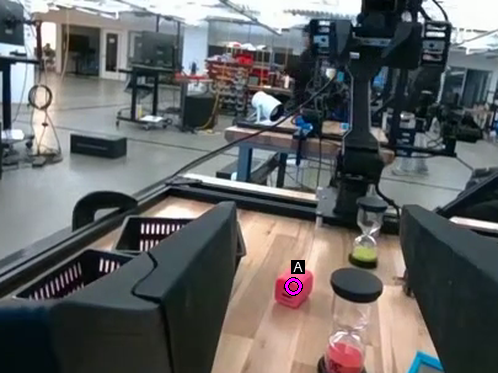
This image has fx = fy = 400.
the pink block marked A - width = 2 inches.
